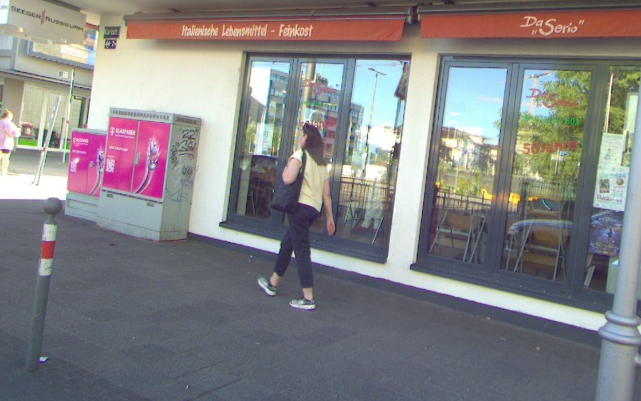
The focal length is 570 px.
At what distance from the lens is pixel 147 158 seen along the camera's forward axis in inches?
327

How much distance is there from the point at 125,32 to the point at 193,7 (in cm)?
184

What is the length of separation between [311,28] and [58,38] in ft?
16.2

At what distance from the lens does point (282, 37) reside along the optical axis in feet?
23.1

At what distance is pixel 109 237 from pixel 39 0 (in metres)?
3.95

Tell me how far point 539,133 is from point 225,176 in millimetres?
5335

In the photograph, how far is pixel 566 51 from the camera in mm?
5426

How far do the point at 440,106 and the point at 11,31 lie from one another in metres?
7.05

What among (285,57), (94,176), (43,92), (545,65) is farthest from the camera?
(43,92)

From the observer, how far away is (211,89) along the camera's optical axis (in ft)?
27.4

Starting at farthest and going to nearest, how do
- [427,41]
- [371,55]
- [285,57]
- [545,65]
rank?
[285,57] → [371,55] → [427,41] → [545,65]

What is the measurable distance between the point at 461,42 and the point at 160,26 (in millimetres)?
4563

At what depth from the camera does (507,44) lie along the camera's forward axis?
579 cm

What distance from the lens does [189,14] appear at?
8314 mm

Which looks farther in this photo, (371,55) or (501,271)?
(371,55)

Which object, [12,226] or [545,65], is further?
[12,226]

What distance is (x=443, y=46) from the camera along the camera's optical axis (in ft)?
20.3

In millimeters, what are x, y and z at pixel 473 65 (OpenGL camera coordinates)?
(1693, 1432, -6049)

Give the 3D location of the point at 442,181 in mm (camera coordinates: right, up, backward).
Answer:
(1422, 207, -6453)

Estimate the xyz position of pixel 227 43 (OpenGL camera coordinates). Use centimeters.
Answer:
(-131, 215, -816)

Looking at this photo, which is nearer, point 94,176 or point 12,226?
point 12,226

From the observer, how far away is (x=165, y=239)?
8184mm

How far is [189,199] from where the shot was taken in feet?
27.6
